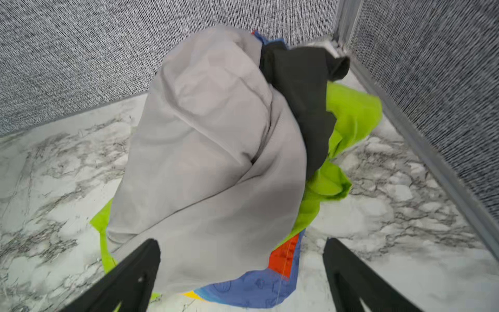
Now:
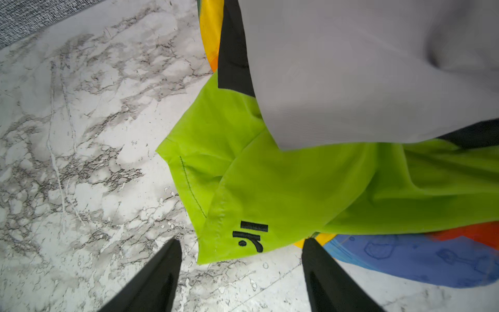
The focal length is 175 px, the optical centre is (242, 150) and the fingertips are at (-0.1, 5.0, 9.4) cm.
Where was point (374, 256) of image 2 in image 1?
[220, 291]
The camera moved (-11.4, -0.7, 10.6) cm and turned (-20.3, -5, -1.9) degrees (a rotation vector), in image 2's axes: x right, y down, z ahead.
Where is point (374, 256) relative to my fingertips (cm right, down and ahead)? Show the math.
Match in image 1: (220, 291)
Lens distortion: small
Without the rotation = (220, 291) rotated by (20.3, 5, 1.9) degrees = (235, 208)
Shift in x = 235 - 374 = -139 px
Pixels from centre = 235 - 242 = -7 px
Depth = (focal length × move right - pixels from centre × move ahead) / shift = (175 × (-11.4) - (-7) × 10.6) / (-139) = (-1995 - (-74.2)) / (-139) = -1920.8 / (-139) = 13.8 cm
Right of the camera ≈ 10.4 cm
Down from the camera ≈ 7.9 cm
Offset = (right, down, depth) - fingertips = (10.4, 7.9, 13.8) - (-0.1, 5.0, 9.4) = (10.5, 2.9, 4.4) cm
Would closing now pinch that exact spot? no
